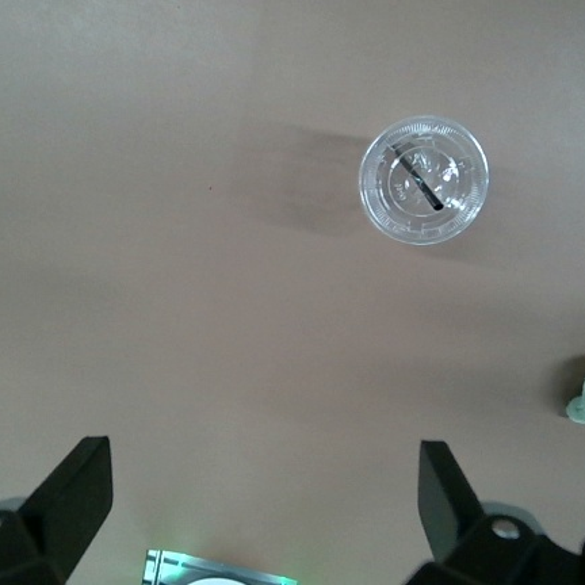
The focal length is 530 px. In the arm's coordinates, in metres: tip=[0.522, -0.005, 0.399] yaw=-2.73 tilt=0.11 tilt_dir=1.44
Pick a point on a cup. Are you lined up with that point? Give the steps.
Cup: at (423, 182)
Where the gripper would land: (311, 240)
Gap right in the image ~ 0.091 m
Gap up in the image ~ 0.068 m
Image right, in the arm's axes = (cos(yaw), sin(yaw)) = (cos(-2.73), sin(-2.73)) = (-0.916, -0.400)
Image up, in the arm's axes = (-sin(yaw), cos(yaw)) = (0.400, -0.916)
Move = gap right * image right + gap up * image up = 0.091 * (-0.916, -0.400) + 0.068 * (0.400, -0.916) = (-0.056, -0.099) m
New position = tip + move = (0.522, -0.005) + (-0.056, -0.099) = (0.466, -0.104) m
Distance to move = sqrt((-0.056)**2 + (-0.099)**2) = 0.114 m
Lined up (within 0.02 m)? 0.114 >= 0.02, so no
